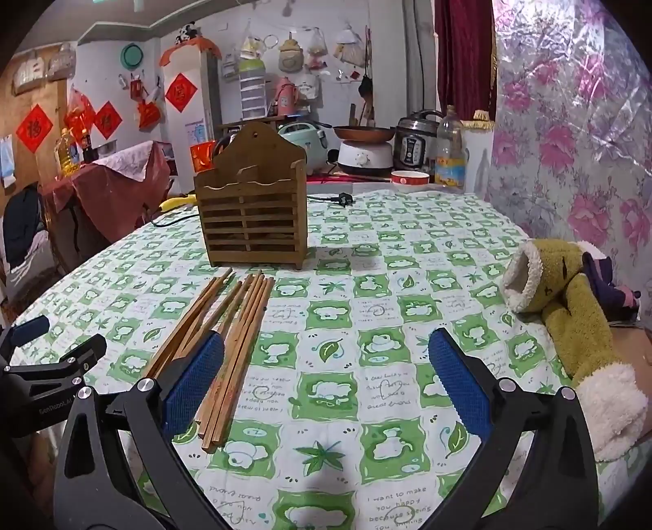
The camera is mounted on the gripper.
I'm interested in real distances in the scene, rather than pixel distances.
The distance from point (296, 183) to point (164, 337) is 226 mm.
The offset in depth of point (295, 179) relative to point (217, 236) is -44 mm.
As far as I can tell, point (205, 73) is 1745 mm from the camera.
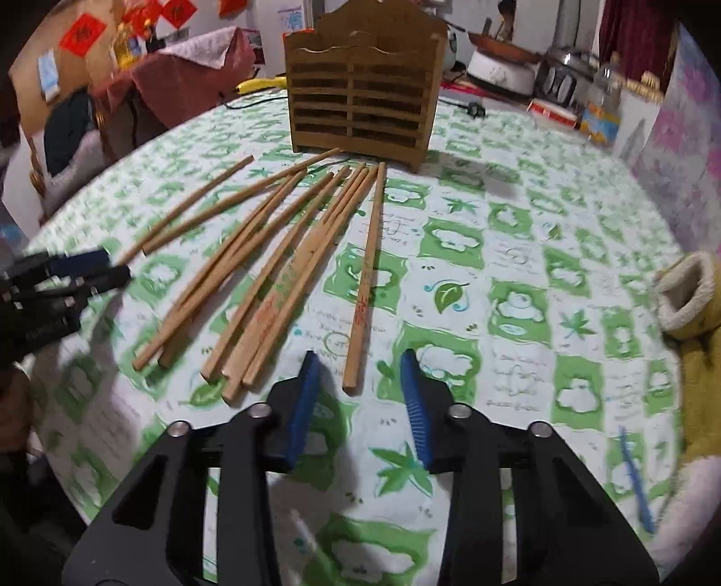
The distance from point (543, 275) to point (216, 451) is 202 mm.
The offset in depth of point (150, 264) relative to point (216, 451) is 101 mm.
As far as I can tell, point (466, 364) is 124 mm from the camera.
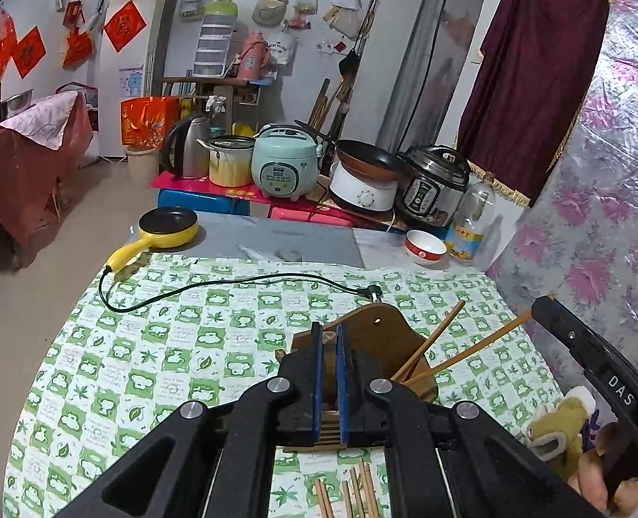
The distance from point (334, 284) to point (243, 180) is 524 mm.
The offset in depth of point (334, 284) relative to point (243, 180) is -316 mm.
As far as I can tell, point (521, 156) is 653 mm from the camera.
